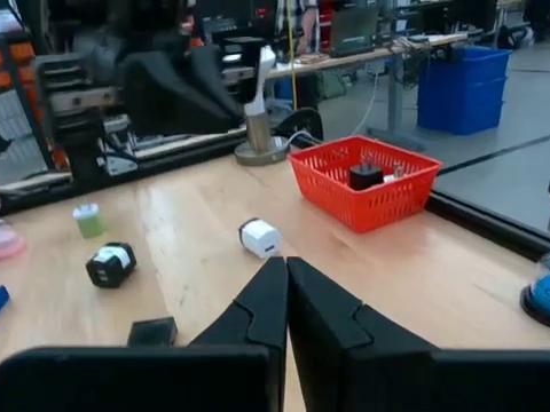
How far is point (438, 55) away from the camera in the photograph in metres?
2.868

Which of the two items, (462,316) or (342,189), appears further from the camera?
(342,189)

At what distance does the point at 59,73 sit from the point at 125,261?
0.202 m

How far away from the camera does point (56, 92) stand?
0.230 m

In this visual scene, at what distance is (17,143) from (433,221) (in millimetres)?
2641

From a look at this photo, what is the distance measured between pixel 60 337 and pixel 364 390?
0.339 metres

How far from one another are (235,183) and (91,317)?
29.9cm

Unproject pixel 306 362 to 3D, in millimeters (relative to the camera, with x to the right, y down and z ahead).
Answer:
(6, 33, 79)

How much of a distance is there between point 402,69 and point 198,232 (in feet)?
9.423

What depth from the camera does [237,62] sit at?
32.0 centimetres

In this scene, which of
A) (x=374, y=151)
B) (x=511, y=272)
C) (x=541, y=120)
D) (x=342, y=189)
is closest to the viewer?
(x=511, y=272)

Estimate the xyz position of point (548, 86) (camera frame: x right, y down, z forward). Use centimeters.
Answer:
(270.1, -119.0, 386.3)

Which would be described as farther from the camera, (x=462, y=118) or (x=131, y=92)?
(x=462, y=118)

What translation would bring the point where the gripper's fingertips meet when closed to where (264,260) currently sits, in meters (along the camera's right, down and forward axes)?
(-0.014, 0.037, 0.270)

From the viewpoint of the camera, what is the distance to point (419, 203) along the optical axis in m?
0.416

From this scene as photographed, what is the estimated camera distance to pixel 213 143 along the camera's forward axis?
2.318 ft

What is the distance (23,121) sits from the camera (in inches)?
86.14

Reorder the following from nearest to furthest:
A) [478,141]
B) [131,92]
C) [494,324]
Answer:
[131,92]
[494,324]
[478,141]

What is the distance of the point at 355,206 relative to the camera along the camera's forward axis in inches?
14.93

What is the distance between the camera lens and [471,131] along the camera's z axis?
116.38 inches

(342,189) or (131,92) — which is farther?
(342,189)

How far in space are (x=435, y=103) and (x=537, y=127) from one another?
0.733 metres

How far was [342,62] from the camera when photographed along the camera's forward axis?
2334 millimetres

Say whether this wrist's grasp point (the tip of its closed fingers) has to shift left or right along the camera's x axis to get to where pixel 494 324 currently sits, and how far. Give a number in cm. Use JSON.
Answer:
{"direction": "right", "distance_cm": 15.4}

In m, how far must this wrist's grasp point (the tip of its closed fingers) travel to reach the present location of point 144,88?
0.193

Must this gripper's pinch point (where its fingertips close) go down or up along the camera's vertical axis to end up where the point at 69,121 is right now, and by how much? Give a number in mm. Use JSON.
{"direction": "up", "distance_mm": 77}

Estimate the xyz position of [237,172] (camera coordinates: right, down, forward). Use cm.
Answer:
(-6.3, -5.6, 60.9)
